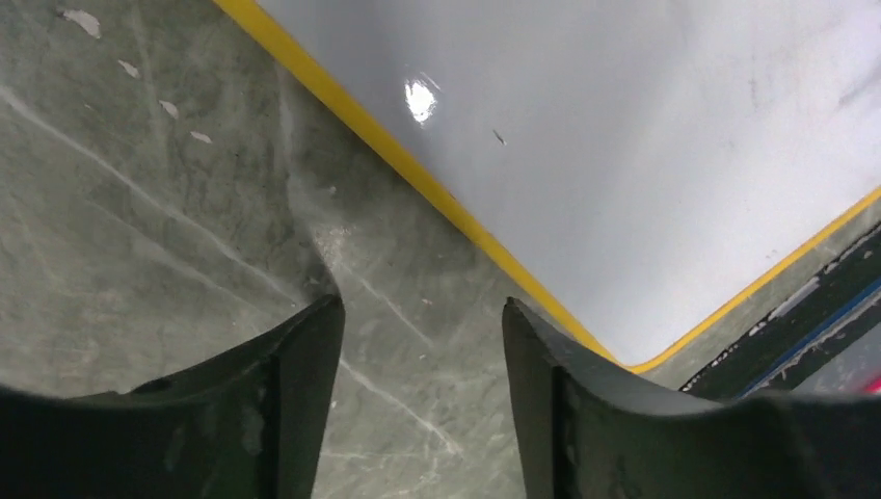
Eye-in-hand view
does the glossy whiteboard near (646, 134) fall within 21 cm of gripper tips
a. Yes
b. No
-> a.
